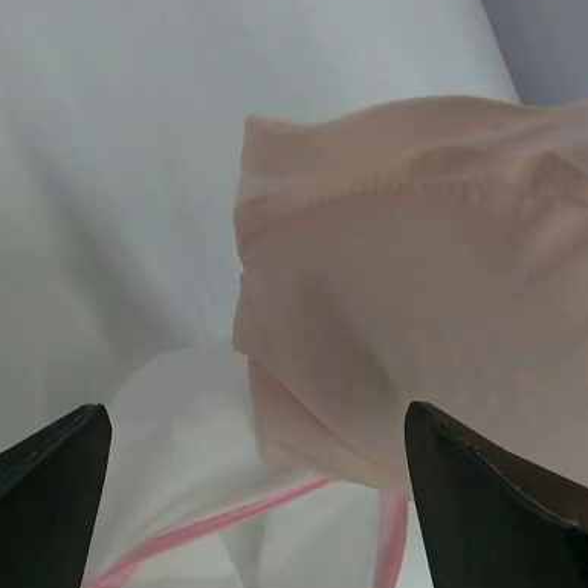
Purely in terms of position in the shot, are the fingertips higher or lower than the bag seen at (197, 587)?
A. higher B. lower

A

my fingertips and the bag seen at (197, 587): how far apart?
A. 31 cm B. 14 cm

B

